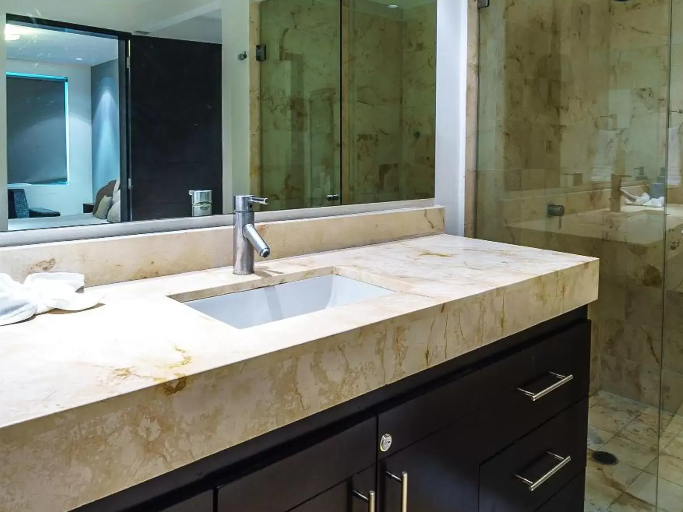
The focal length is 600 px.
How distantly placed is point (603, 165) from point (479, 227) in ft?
1.81

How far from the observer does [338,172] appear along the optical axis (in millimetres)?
1849

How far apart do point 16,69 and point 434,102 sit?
1339 mm

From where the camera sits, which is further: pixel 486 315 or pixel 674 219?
pixel 674 219

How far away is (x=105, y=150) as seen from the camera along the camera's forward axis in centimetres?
136

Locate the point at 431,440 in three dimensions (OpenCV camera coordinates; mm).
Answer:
(172, 347, 1129)

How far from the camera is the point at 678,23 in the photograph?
2328 millimetres

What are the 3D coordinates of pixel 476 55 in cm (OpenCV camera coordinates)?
(51, -75, 220)

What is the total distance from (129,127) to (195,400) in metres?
0.82

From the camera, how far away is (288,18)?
164cm

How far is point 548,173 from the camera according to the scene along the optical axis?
2.28 meters

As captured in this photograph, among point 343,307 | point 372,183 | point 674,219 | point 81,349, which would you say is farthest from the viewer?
point 674,219

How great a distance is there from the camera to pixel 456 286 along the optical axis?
125 cm

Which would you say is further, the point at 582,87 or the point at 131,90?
the point at 582,87

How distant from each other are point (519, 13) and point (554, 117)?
16.4 inches

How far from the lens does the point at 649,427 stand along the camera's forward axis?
7.39 feet

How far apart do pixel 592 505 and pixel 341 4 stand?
71.8 inches

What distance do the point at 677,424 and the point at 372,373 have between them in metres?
1.94

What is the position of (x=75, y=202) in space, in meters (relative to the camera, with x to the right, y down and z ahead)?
(-0.55, -0.11, 1.35)

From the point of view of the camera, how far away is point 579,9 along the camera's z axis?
2259mm

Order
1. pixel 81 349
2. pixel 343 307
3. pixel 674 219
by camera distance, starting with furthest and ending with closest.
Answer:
pixel 674 219
pixel 343 307
pixel 81 349

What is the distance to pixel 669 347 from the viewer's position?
8.01ft
